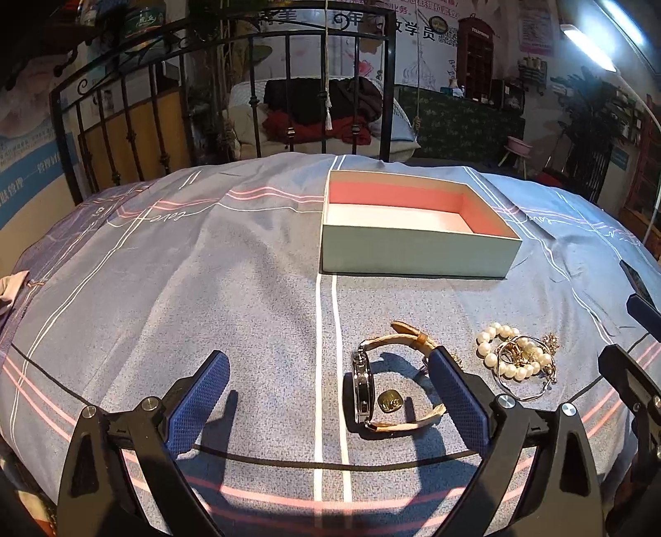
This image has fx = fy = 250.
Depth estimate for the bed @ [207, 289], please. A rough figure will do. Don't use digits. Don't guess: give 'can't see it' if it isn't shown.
twenty centimetres

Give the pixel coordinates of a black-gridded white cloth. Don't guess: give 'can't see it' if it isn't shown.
can't see it

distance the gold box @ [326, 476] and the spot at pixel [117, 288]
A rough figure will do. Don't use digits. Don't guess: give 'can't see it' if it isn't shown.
can't see it

